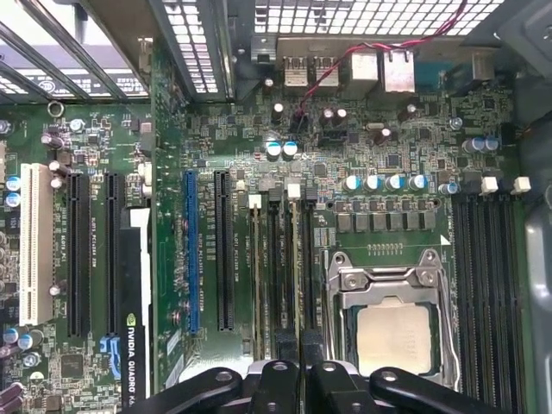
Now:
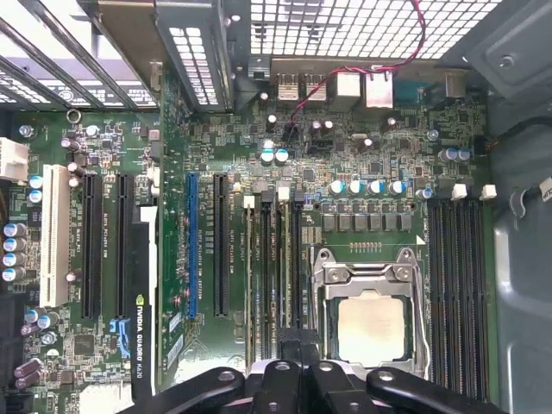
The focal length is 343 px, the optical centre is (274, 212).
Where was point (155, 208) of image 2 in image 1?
[147, 210]
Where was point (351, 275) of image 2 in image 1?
[370, 281]
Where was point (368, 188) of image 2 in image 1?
[386, 183]
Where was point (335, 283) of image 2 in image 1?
[352, 290]
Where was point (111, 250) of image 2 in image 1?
[100, 259]
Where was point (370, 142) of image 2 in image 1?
[388, 132]
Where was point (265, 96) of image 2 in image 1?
[270, 82]
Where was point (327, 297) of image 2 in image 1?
[344, 306]
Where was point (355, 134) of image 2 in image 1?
[371, 123]
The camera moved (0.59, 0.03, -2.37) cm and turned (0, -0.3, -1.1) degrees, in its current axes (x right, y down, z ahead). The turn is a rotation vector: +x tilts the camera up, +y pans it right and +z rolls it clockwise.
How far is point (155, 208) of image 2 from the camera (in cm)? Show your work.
In image 1: (147, 210)
Lens distortion: small
Without the rotation = (147, 210) rotated by (0, 0.3, 1.1) degrees = (149, 208)
Disparity in x = 149 − 155 = -6 px, too small to triangulate
Depth by eye ≈ 15.7 cm
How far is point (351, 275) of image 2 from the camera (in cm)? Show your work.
In image 1: (370, 281)
Lens distortion: small
Without the rotation = (370, 281) rotated by (0, 0.3, 1.1) degrees = (371, 283)
Disparity in x = 371 − 351 = 20 px
Pixels from centre = 371 − 274 = 97 px
Depth = (focal length × move right − pixels from centre × move ahead) ÷ disparity = (343 × 0.59 − 97 × (-2.37)) ÷ 20 = (202.37 − (-229.89)) ÷ 20 = 432.26 ÷ 20 = 21.6 cm
